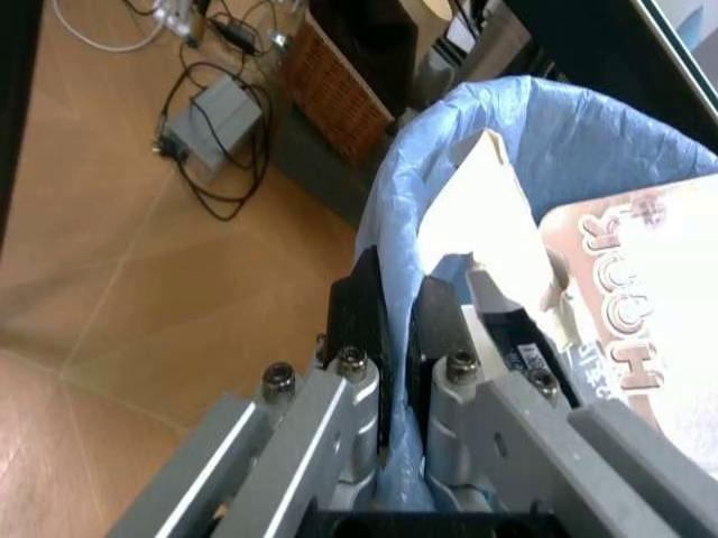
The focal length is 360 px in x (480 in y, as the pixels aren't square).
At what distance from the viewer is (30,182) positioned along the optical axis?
680 millimetres

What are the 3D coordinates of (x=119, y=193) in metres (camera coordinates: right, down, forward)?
(-0.500, -0.124, 0.765)

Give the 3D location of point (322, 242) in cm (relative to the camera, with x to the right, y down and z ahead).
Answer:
(-9.2, -6.1, 103.5)

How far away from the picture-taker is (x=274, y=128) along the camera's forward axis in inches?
41.55

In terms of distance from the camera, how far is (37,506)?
20.84 inches

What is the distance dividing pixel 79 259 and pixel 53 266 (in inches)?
1.52

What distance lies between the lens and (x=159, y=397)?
66.8cm

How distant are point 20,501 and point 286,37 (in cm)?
114.3

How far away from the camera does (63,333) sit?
0.622 m

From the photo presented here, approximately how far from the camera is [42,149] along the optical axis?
2.337ft

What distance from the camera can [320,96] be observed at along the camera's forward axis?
3.145 feet

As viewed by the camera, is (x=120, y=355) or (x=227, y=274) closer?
(x=120, y=355)

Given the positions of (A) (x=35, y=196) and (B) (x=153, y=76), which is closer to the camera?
(A) (x=35, y=196)

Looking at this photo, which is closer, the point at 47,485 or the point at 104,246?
the point at 47,485

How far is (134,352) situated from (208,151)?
0.392m

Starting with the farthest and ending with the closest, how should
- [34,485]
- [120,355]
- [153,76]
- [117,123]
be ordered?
[153,76] → [117,123] → [120,355] → [34,485]

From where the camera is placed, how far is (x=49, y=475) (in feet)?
1.799

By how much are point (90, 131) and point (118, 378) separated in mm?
422

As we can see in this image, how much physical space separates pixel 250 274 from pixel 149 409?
0.309 m

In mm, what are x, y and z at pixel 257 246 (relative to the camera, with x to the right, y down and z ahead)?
(-244, -47, 908)

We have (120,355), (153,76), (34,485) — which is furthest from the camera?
(153,76)

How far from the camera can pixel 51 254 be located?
65.6 centimetres

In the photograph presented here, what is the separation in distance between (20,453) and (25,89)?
42.9cm
